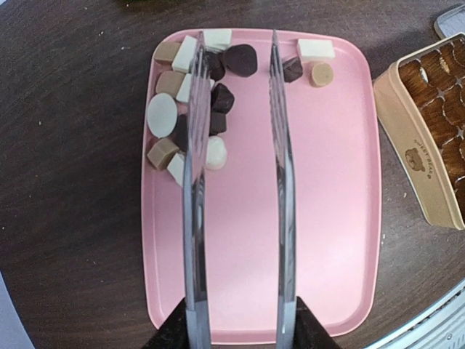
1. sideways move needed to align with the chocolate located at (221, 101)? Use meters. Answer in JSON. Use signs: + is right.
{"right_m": -0.016}
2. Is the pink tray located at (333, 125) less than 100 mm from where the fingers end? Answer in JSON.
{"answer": false}
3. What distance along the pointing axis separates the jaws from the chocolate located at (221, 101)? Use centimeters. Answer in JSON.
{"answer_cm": 14.3}
